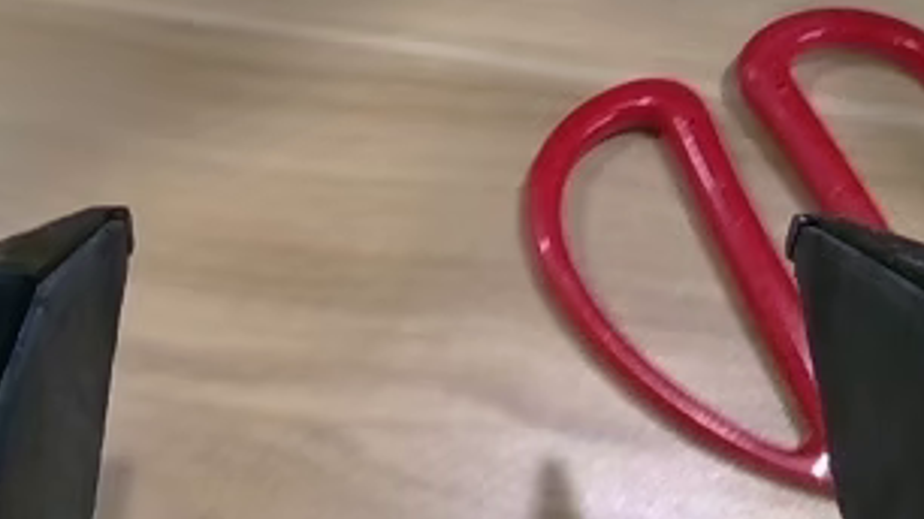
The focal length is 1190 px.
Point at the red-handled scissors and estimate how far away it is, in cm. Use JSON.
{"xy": [665, 110], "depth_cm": 23.0}
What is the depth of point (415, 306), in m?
0.223
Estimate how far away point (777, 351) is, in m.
0.213
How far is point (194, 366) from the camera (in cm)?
22.0
